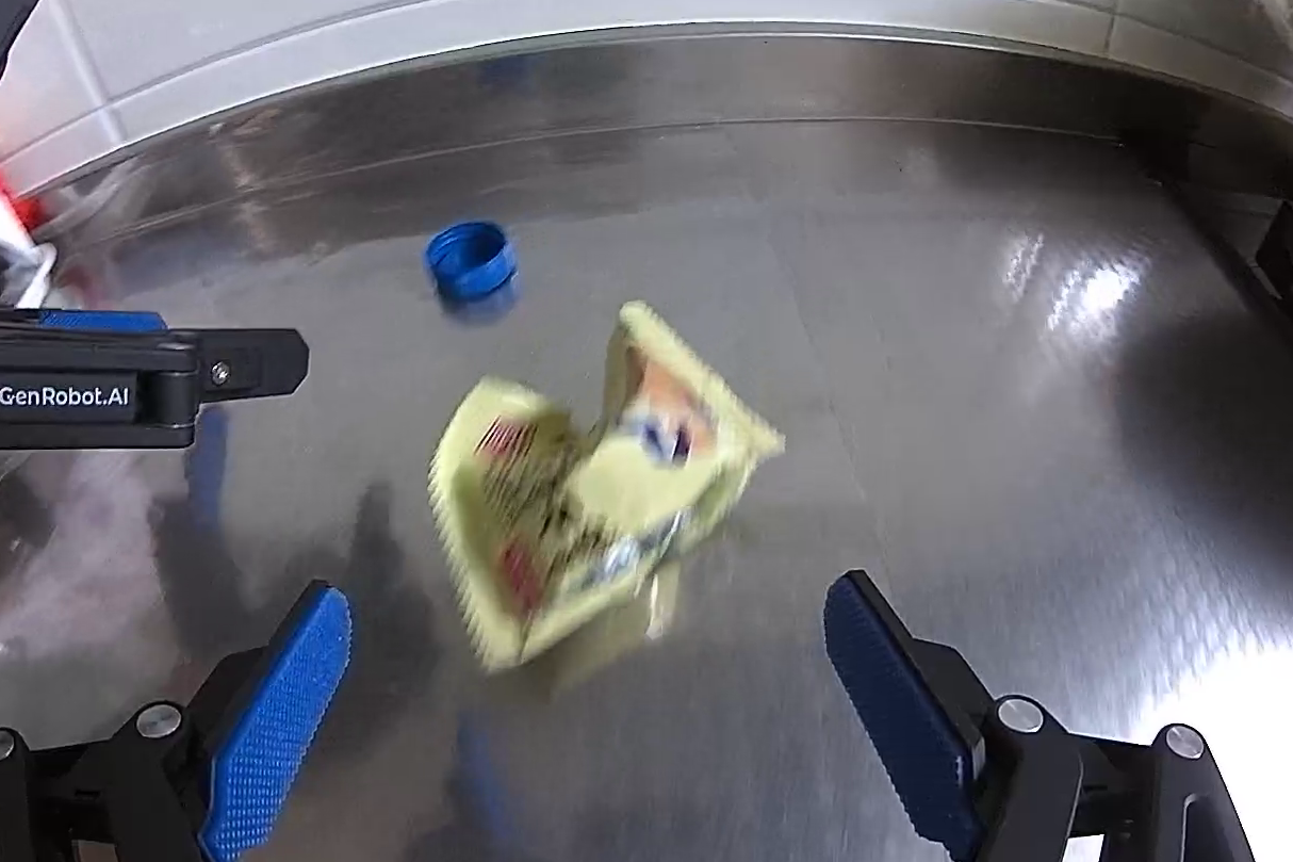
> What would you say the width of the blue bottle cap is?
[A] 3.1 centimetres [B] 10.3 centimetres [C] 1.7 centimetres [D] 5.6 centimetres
A
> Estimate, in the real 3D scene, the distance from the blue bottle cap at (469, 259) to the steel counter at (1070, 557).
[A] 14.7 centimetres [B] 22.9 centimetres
B
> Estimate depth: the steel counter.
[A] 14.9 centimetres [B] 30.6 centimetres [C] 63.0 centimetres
A
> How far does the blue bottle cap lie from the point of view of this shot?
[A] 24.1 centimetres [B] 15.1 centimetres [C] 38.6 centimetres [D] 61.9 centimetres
A
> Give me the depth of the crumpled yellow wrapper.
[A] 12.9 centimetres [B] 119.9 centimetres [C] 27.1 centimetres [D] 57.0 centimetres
A
